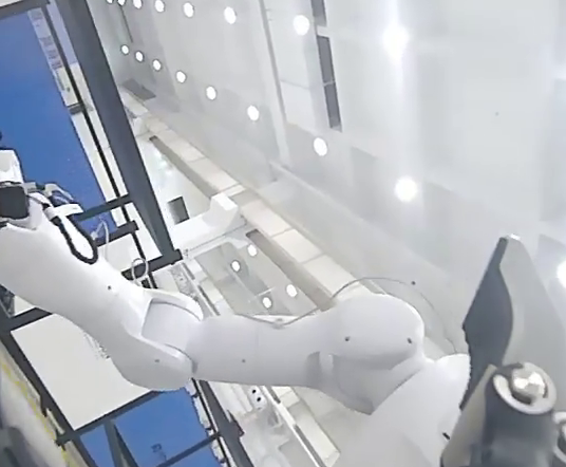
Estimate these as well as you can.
The surface at (328, 332) has a depth from the camera of 0.62m.
The straight-line distance between the surface at (415, 261) and the surface at (328, 332) is 5.12m.
The z-distance from the camera to the surface at (90, 171) is 2.98m.
From the viewpoint of this photo, the surface at (149, 423) is 3.42m away.
In camera coordinates, the surface at (91, 397) has a depth of 3.45m.
From the camera's viewpoint, the closer of the surface at (147, 304) and the surface at (415, 261) is the surface at (147, 304).
The distance from the camera to the surface at (287, 178) is 6.56m.
